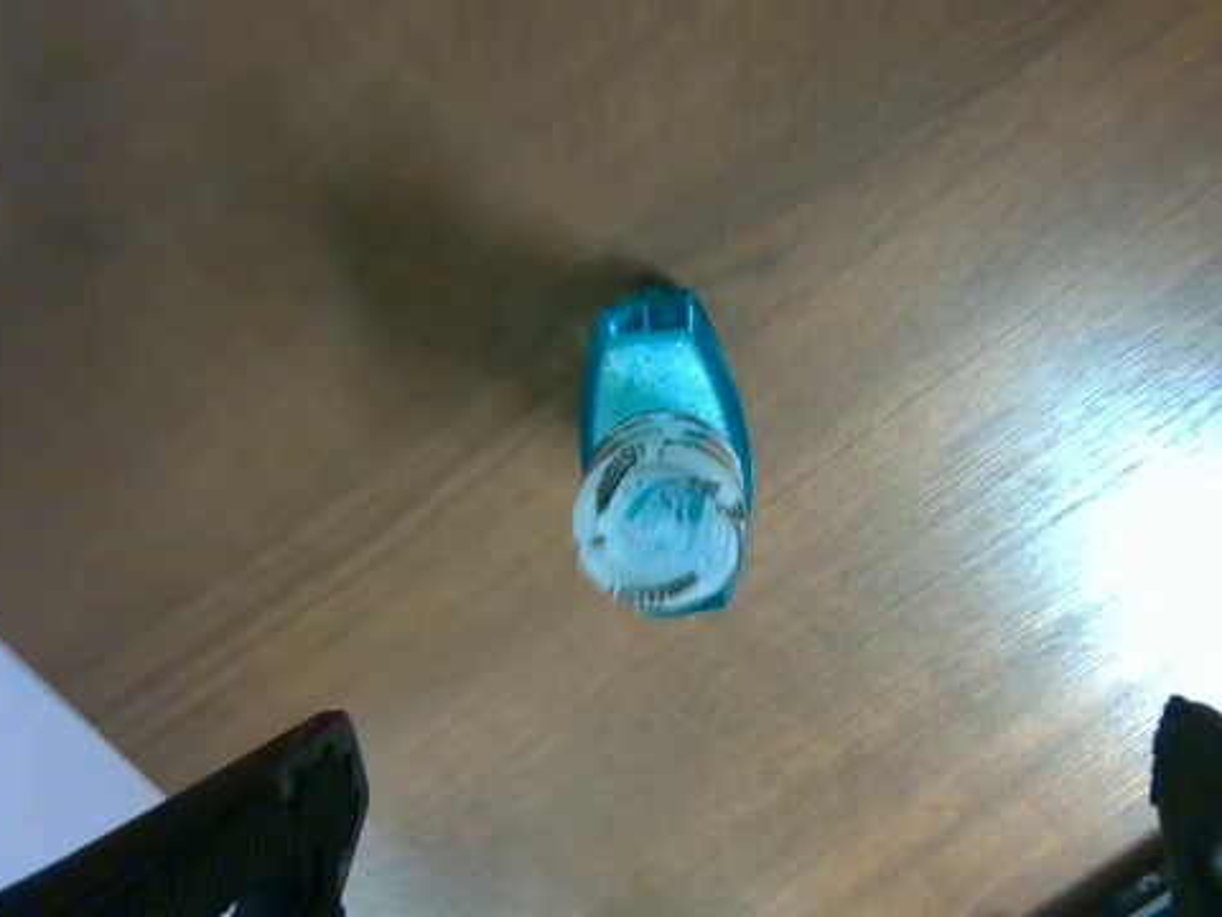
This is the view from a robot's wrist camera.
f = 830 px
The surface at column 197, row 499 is 0 mm above the table.
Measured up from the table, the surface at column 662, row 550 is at 175 mm.
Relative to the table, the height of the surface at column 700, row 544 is 175 mm.
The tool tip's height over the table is 229 mm.
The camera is 313 mm above the table.
